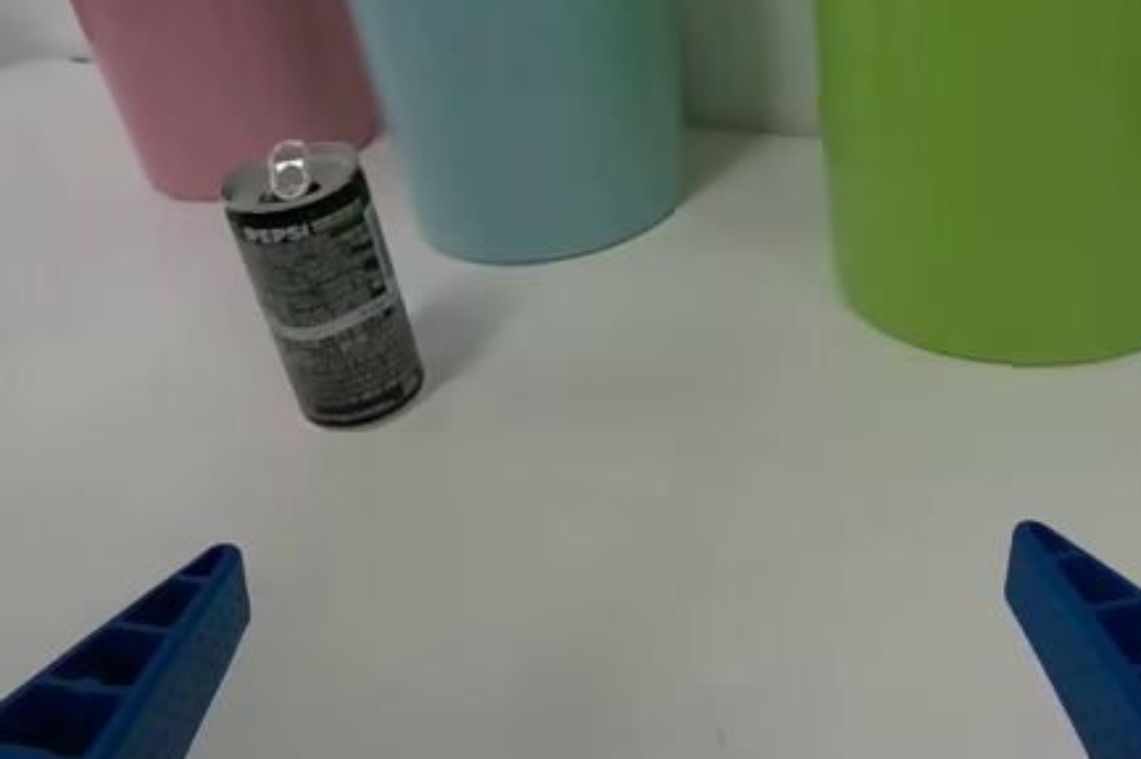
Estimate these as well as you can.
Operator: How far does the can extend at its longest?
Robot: 11.3 cm
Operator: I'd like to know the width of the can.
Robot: 5.0 cm
